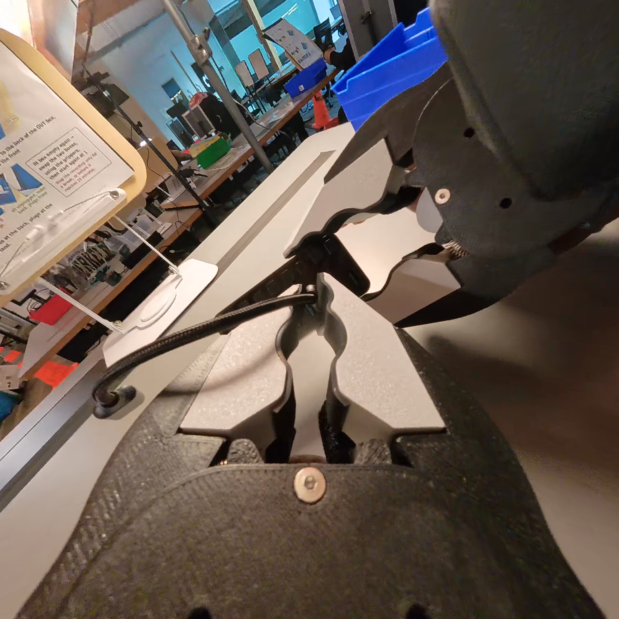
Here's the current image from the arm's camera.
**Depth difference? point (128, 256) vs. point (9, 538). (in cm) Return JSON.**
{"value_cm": 115.1}

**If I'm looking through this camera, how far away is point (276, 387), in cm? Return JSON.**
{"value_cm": 7.5}

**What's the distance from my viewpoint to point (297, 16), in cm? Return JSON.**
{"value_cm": 498.7}

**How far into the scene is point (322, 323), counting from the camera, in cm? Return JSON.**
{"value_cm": 16.6}

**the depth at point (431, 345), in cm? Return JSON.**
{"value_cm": 18.3}

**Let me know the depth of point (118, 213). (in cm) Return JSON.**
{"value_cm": 147.4}

